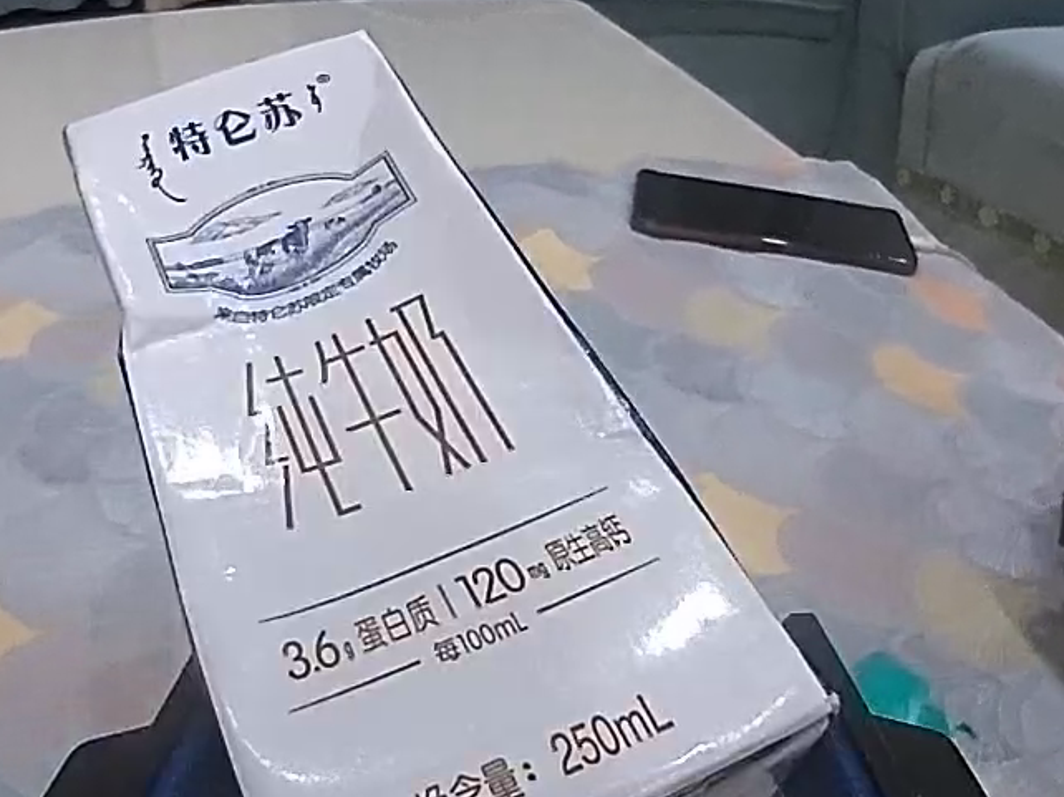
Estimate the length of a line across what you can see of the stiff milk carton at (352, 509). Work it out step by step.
Physical size ~ 5.4 cm
Opposite edges: (175, 573), (630, 410)
Apparent size = sqrt((630 - 175)**2 + (573 - 410)**2) = 483 px
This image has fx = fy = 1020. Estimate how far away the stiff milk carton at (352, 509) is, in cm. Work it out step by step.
Depth = focal length * physical size / apparent size = 1020 * 5.4 / 483 = 11.4 cm
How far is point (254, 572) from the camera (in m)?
0.105
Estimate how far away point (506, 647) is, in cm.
9.8
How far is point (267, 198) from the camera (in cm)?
14.0
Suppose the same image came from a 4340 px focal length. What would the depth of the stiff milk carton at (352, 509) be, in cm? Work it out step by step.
Depth = focal length * physical size / apparent size = 4340 * 5.4 / 483 = 48.5 cm
